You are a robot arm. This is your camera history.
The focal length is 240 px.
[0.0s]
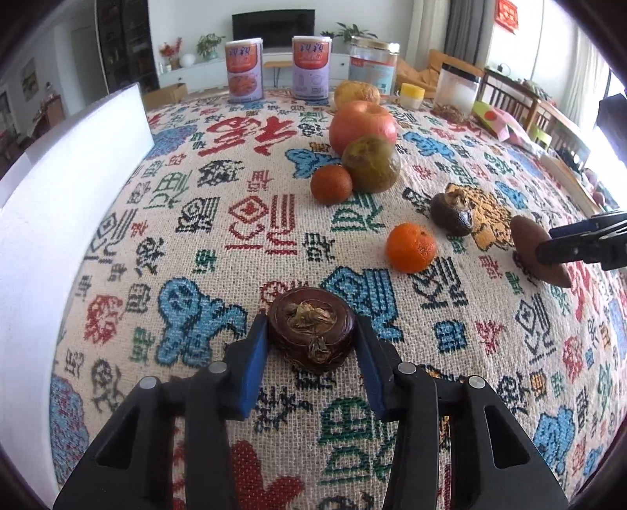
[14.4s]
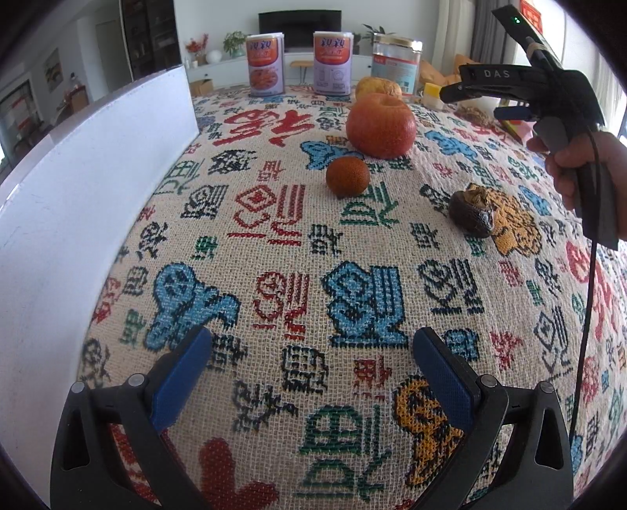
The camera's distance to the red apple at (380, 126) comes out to 18.0 cm.
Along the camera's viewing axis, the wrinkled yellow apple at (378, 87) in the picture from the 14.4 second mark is 26.5 cm out.
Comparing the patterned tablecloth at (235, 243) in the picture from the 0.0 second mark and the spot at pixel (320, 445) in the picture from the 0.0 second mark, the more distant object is the patterned tablecloth at (235, 243) in the picture from the 0.0 second mark.
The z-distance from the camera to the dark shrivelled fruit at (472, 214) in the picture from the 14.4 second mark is 14.0 cm.
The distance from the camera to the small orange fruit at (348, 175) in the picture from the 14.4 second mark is 15.9 cm.
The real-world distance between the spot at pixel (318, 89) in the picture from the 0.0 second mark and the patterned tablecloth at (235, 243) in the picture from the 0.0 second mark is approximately 33.4 cm.
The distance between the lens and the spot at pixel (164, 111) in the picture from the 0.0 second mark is 36.6 cm.
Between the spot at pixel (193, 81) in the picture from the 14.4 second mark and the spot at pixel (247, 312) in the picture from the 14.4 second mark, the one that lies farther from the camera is the spot at pixel (193, 81) in the picture from the 14.4 second mark.
